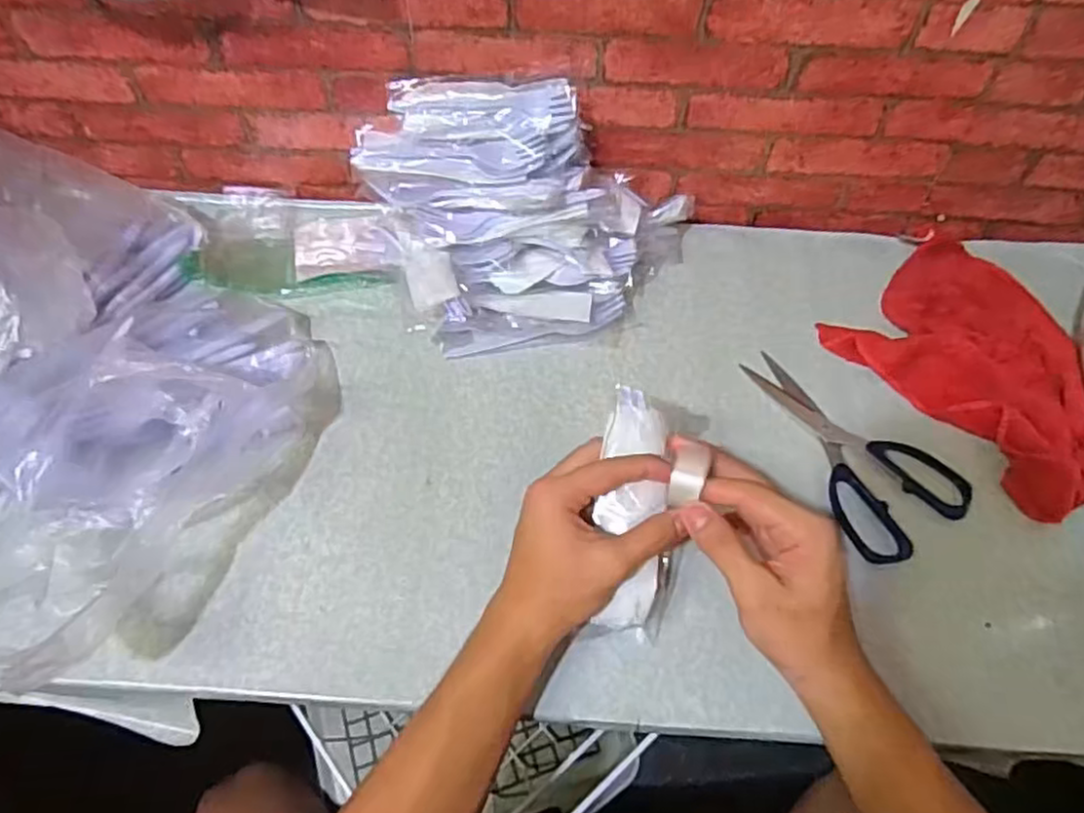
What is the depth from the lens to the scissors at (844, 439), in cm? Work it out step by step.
Opposite edges: (761, 353), (911, 556)
Physical size parallel to the image plane ≈ 18.9 cm
Size in the image = sqrt((911 - 761)^2 + (556 - 353)^2) = 252 px
Focal length ≈ 690 px
Distance = focal length * physical size / size in the image = 690 * 18.9 / 252 = 51.7 cm
